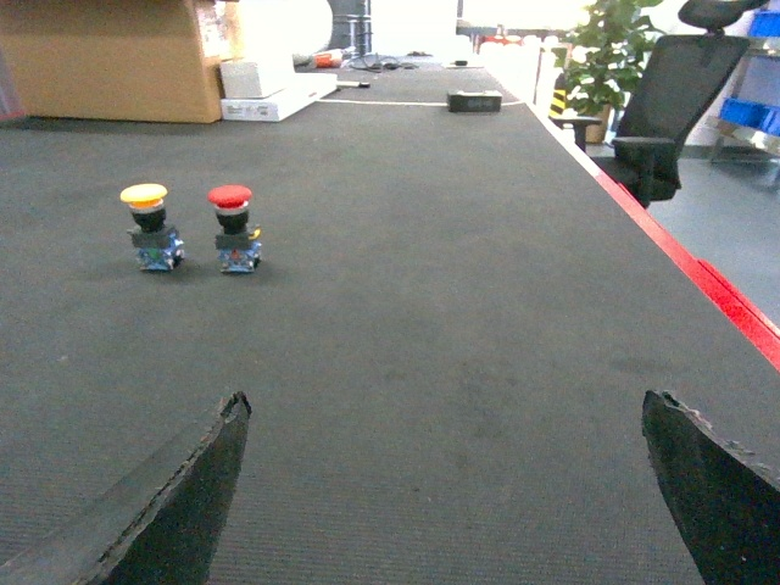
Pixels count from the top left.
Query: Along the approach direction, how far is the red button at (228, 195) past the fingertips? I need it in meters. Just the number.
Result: 0.355
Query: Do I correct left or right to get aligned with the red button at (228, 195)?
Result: left
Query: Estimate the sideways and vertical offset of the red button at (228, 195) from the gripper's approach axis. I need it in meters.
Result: 0.170 to the left, 0.068 down
